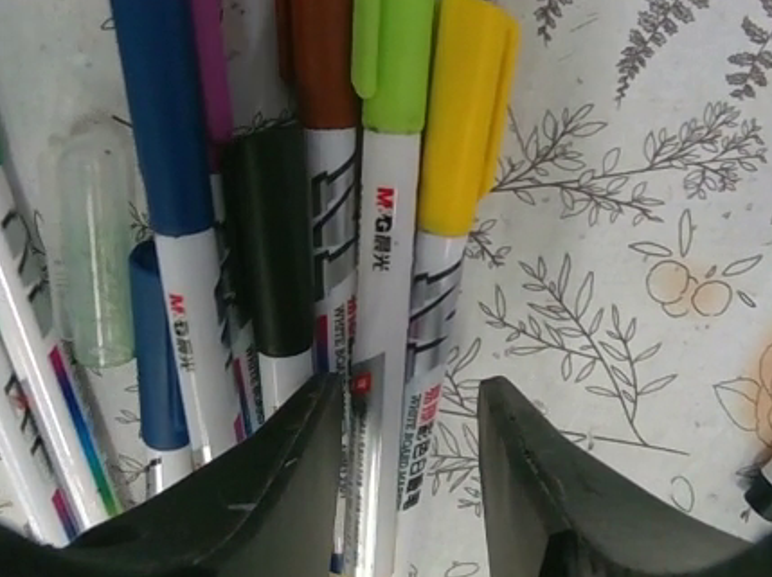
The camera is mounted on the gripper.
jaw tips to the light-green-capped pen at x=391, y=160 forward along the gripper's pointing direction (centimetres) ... 2.1
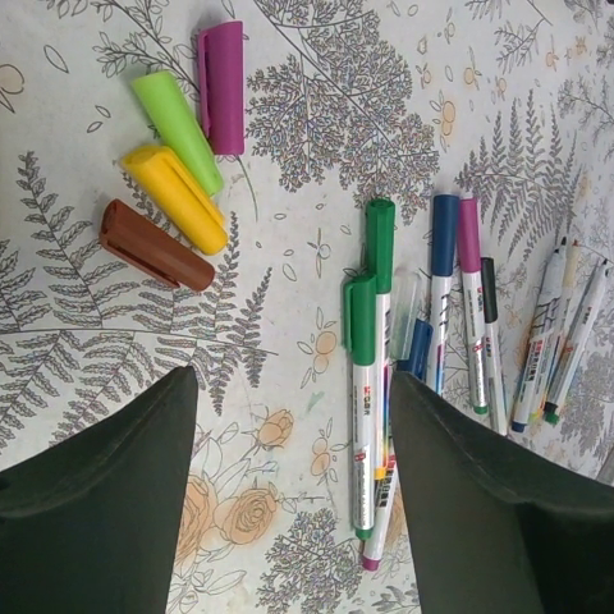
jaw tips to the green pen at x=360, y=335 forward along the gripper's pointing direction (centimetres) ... 7.1
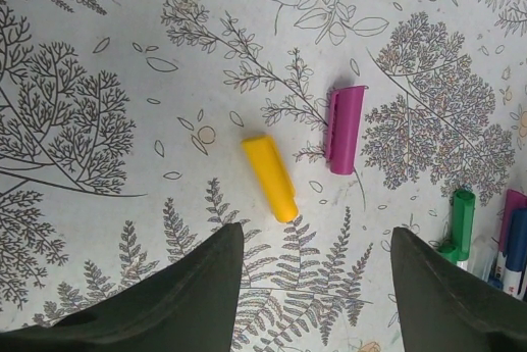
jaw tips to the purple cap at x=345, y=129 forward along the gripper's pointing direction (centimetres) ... 6.6
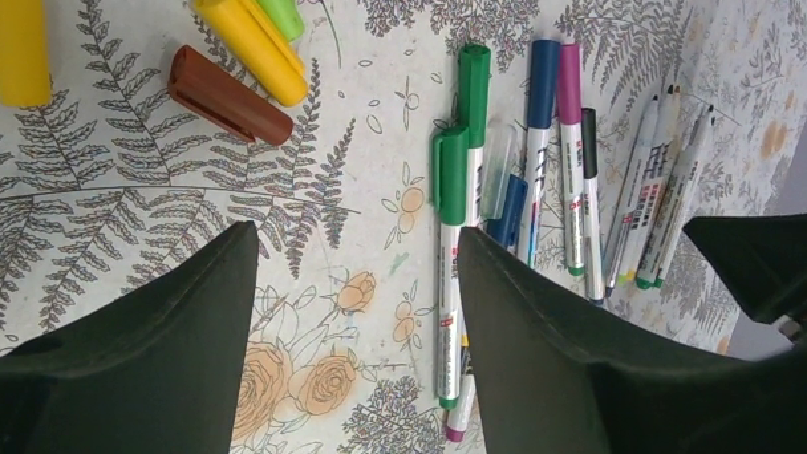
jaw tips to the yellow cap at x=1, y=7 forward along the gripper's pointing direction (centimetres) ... 2.4
